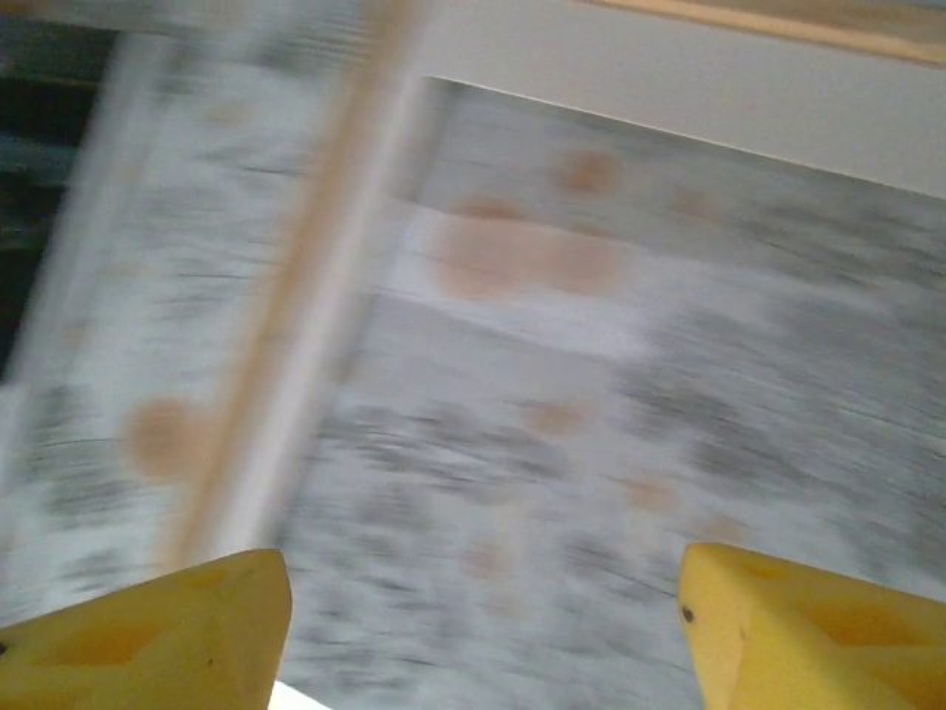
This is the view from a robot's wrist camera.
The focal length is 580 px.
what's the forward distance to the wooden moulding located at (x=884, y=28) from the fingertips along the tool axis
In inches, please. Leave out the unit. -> 7
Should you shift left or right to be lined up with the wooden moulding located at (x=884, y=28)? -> right
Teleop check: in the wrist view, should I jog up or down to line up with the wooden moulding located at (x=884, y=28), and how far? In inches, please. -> 4 up
